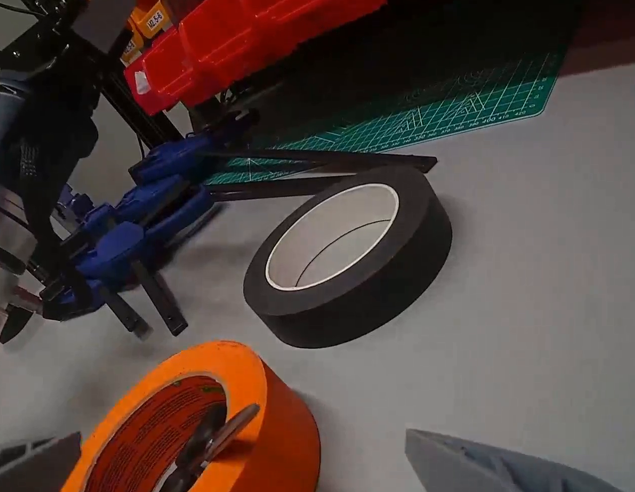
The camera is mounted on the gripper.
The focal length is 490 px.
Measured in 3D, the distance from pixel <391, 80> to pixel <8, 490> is 459 mm.
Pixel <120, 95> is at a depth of 679 mm.
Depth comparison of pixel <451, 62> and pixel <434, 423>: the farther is pixel <451, 62>.
